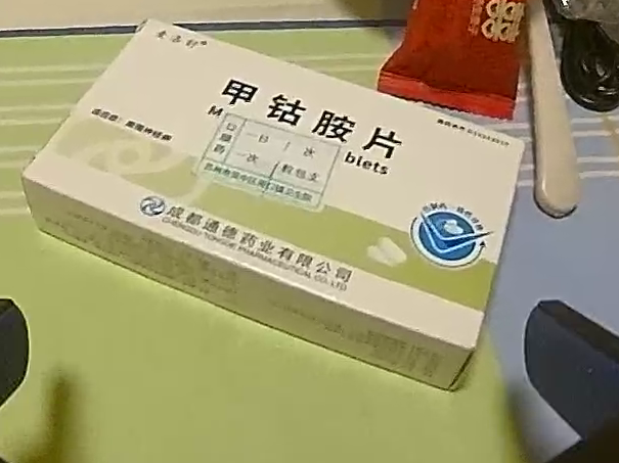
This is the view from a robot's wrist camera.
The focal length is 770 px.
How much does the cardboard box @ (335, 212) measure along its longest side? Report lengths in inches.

~4.6 in.

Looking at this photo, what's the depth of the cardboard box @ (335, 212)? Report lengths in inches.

~7.3 in.

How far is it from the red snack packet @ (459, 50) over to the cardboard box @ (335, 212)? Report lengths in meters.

~0.081 m.

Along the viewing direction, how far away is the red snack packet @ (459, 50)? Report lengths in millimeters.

~237 mm.

